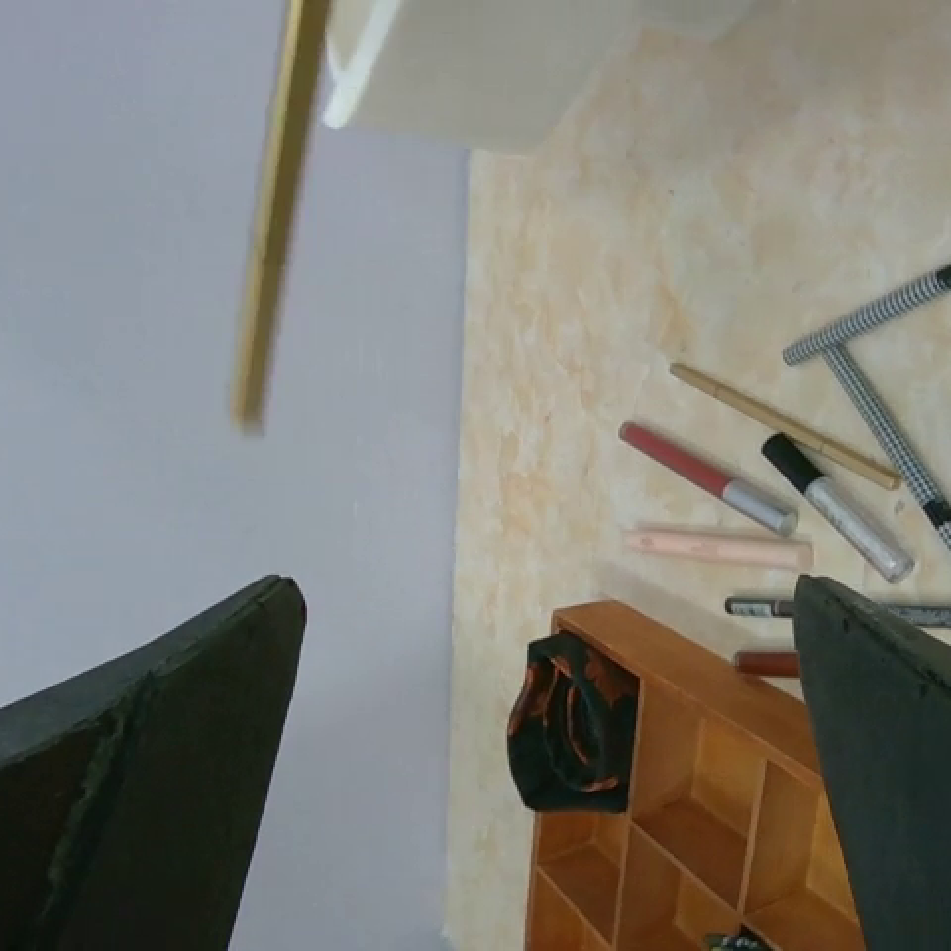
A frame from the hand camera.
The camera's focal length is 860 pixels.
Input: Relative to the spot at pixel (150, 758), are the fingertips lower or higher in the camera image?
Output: higher
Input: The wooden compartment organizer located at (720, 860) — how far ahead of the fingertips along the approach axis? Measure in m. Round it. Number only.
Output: 0.05
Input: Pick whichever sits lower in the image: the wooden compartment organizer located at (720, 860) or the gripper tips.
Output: the wooden compartment organizer located at (720, 860)
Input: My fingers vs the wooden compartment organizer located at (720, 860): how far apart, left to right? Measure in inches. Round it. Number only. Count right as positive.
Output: 3
